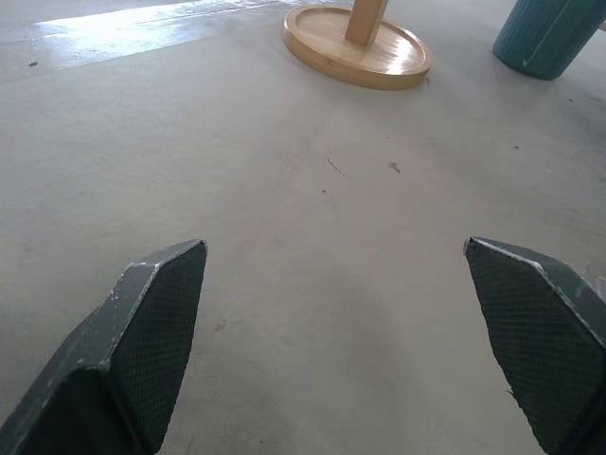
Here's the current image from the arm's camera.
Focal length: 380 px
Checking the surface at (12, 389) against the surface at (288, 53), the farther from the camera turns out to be the surface at (288, 53).
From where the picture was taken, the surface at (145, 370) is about 2.6 inches away.
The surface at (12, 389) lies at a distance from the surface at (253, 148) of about 5.6 inches.
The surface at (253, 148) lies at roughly 7.9 inches from the camera.
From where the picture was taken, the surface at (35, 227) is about 5.4 inches away.
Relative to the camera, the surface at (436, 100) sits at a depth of 11.7 inches.
